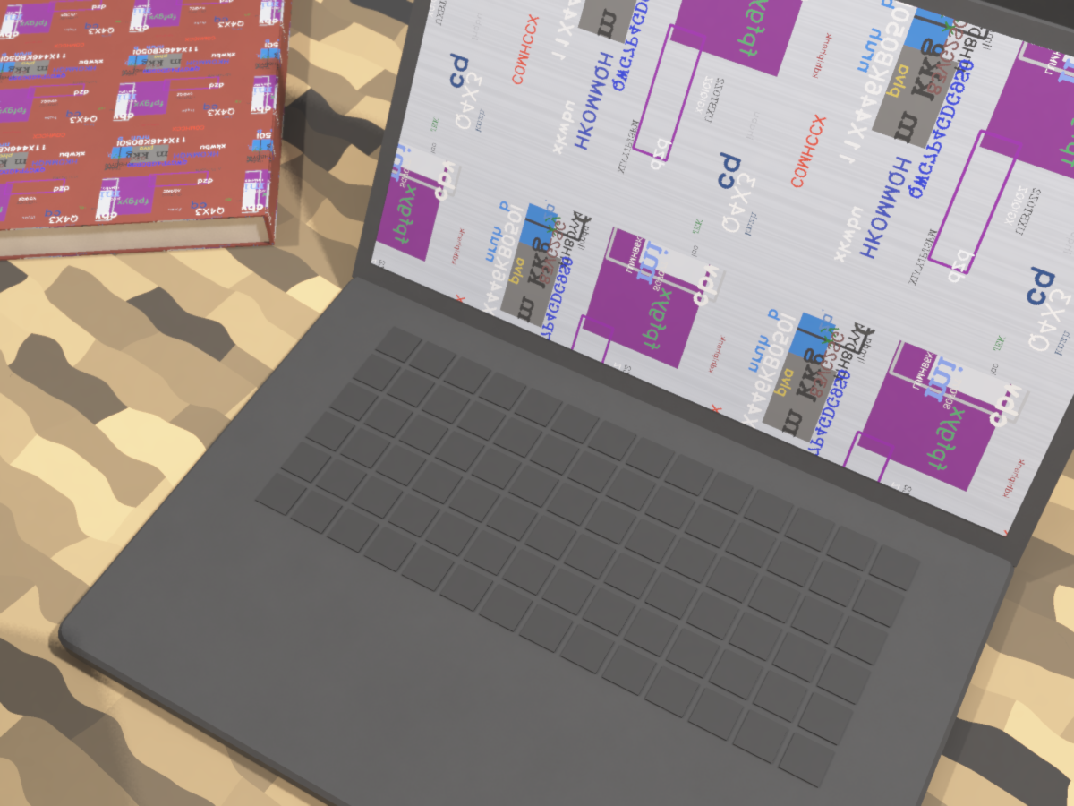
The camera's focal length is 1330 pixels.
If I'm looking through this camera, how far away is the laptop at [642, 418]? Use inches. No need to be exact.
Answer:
24 inches.
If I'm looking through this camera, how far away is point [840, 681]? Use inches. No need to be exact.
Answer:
21 inches.
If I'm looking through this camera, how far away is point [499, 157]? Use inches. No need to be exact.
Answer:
24 inches.
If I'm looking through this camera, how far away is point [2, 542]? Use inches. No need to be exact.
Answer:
23 inches.
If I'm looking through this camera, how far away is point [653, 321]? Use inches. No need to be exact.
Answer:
23 inches.
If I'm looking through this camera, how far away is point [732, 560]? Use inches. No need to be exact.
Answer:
22 inches.
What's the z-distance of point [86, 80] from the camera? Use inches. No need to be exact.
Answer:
29 inches.
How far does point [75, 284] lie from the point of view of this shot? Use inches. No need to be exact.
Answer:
26 inches.
